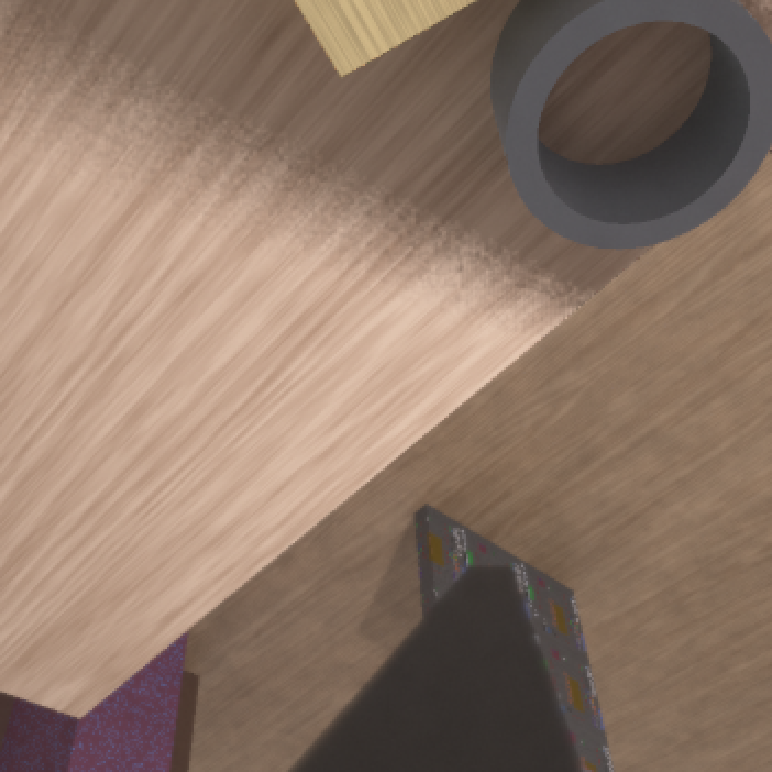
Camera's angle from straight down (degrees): 40
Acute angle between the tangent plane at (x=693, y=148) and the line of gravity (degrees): 0
